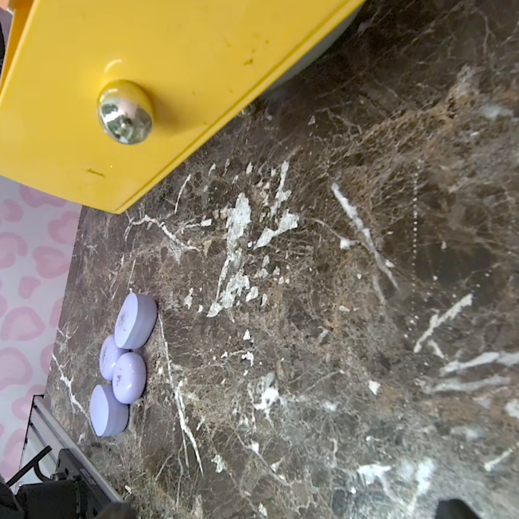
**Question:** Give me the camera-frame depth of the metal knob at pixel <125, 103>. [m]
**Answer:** ~0.154 m

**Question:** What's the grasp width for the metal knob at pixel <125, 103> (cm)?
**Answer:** ~2.0 cm

